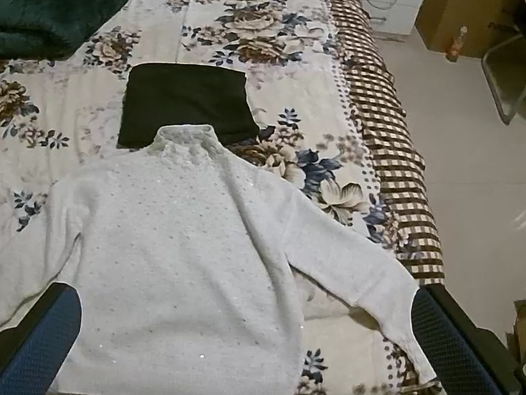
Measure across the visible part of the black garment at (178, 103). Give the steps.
True size ≈ 29.4 cm
Opposite edges: (123, 106), (246, 101)
Size in the image = √((246 − 123)² + (106 − 101)²) = 123 px
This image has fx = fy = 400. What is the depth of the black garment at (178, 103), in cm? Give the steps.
Distance = focal length × true size ÷ size in the image = 400 × 29.4 ÷ 123 = 95.6 cm
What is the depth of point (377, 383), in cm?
62.0
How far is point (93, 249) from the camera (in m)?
0.71
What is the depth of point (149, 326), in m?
0.65
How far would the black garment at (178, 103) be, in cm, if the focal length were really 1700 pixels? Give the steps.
Distance = focal length × true size ÷ size in the image = 1700 × 29.4 ÷ 123 = 406.3 cm
